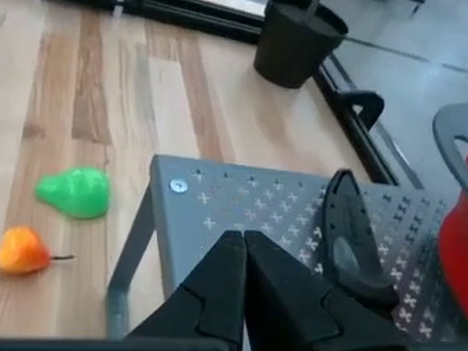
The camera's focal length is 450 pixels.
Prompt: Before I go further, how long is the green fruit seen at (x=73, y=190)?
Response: 2.3 inches.

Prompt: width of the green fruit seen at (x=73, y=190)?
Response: 1.5 inches.

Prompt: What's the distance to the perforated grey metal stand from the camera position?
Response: 9.1 inches.

